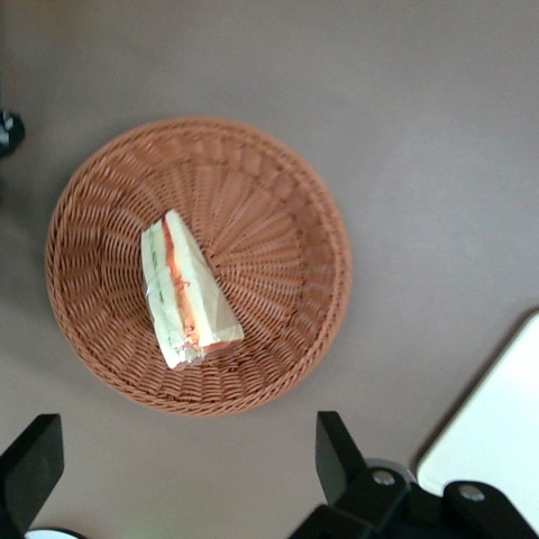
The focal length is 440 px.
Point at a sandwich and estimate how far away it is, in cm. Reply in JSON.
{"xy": [184, 291], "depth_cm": 38.7}
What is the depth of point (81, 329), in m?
0.45
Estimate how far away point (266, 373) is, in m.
0.46
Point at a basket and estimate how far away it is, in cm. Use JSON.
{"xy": [277, 225], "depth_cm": 45.1}
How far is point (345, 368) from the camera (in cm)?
49.3
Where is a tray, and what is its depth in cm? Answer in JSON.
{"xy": [523, 438], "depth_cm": 50.1}
